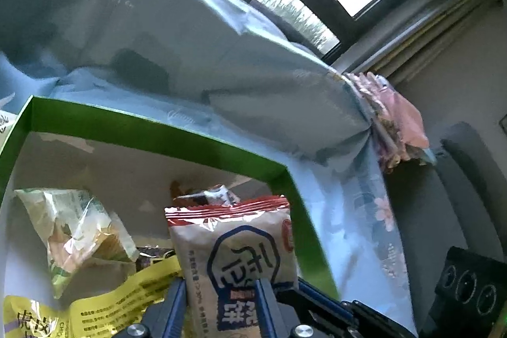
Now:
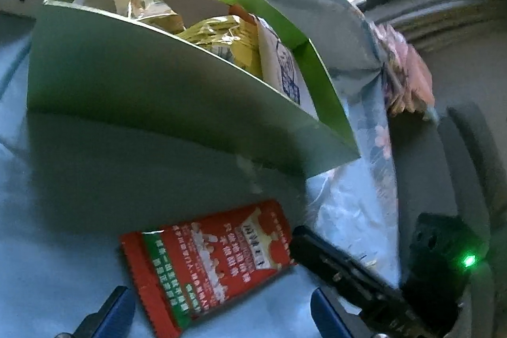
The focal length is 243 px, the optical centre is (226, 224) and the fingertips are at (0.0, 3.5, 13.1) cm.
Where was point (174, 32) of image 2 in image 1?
[116, 260]
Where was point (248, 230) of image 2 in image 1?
out of view
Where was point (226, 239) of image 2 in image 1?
out of view
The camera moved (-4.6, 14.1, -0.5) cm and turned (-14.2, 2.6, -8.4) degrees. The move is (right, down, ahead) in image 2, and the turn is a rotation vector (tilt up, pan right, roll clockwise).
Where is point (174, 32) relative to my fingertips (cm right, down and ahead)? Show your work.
Match in image 1: (116, 260)
Lens distortion: too large to triangulate
Estimated depth ≈ 16.7 cm
Right of the camera ≈ -4.7 cm
Down from the camera ≈ -17.6 cm
From the fingertips = (right, down, depth) − fingertips = (-4.7, -17.6, 16.7) − (0.0, 3.5, 13.1) = (-4.7, -21.1, 3.6) cm
Would the fingertips close on that exact spot? no
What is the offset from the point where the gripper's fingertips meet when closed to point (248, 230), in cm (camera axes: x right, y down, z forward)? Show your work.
Match in image 1: out of view, so can't triangulate
Estimated depth ≈ 17.9 cm
Right of the camera = (x − centre x) × depth ÷ focal length = (248 − 226) × 17.9 ÷ 243 = 1.6 cm
Down from the camera = (y − centre y) × depth ÷ focal length = (230 − 224) × 17.9 ÷ 243 = 0.4 cm
From the fingertips = (right, down, depth) − fingertips = (1.6, 0.4, 17.9) − (0.0, 3.5, 13.1) = (1.6, -3.1, 4.8) cm
Would the fingertips close on that exact spot? no
